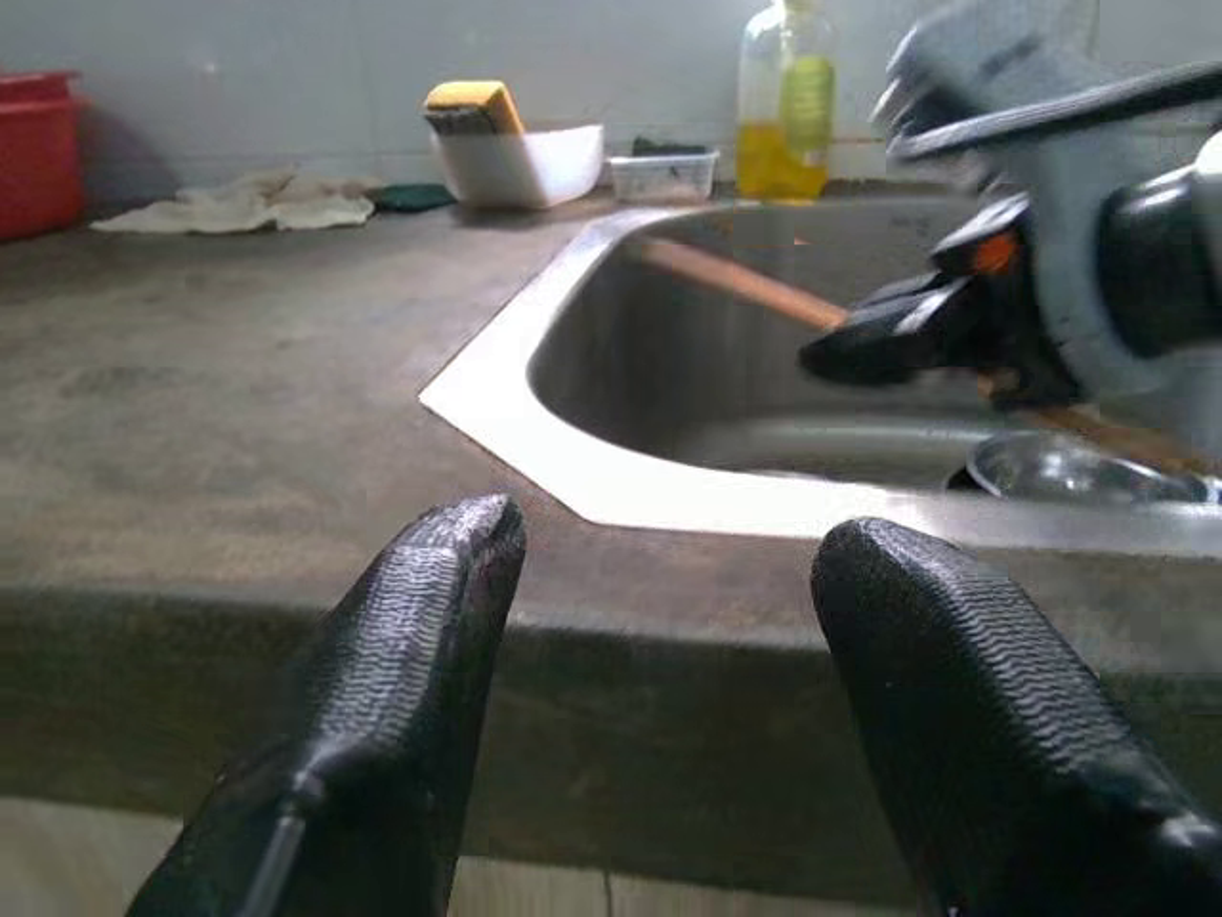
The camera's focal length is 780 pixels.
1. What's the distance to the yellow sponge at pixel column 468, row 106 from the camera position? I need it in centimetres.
52.1
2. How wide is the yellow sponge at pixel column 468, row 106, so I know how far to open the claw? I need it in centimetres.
3.4
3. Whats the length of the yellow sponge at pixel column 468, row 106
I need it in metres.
0.065
